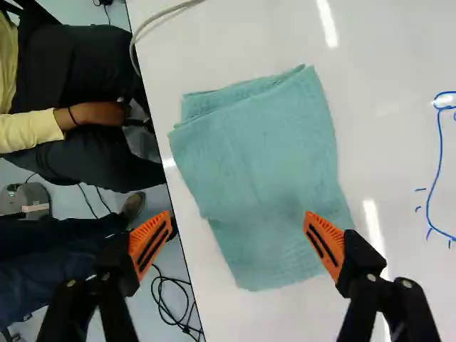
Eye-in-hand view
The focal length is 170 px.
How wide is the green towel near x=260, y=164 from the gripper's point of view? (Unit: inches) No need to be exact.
The physical width of the green towel near x=260, y=164 comes out to 7 inches.
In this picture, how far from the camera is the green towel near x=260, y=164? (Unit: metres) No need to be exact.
From where the picture was taken, the green towel near x=260, y=164 is about 0.20 metres away.
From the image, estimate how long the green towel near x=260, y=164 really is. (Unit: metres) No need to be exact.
Physically, the green towel near x=260, y=164 is about 0.25 metres in length.
